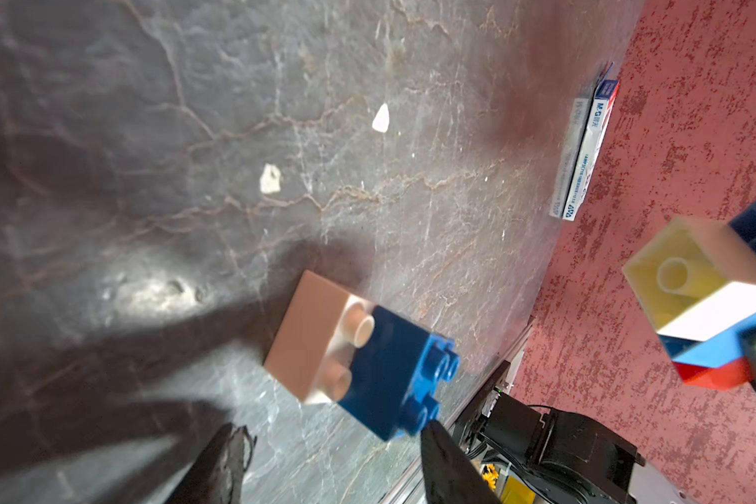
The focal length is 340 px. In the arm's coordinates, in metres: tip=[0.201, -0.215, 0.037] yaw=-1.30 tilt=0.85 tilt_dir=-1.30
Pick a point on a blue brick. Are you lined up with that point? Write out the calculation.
Blue brick: pixel (395, 370)
Going straight down, the gripper lands at: (271, 386)
Offset right in the image ≈ 0.020 m
Offset up in the image ≈ 0.014 m
Image right, in the arm's axes = (cos(yaw), sin(yaw)) = (cos(-1.30), sin(-1.30)) = (0.267, -0.964)
Image up, in the arm's axes = (-sin(yaw), cos(yaw)) = (0.964, 0.267)
Move = offset right × image right + offset up × image up = 0.020 × (0.267, -0.964) + 0.014 × (0.964, 0.267) = (0.019, -0.016) m
New position = tip + move = (0.201, -0.215) + (0.019, -0.016) = (0.220, -0.231) m
Distance to move = √(0.019² + (-0.016)²) = 0.025 m
Lined up (within 0.02 m)? 0.025 ≥ 0.02, so no
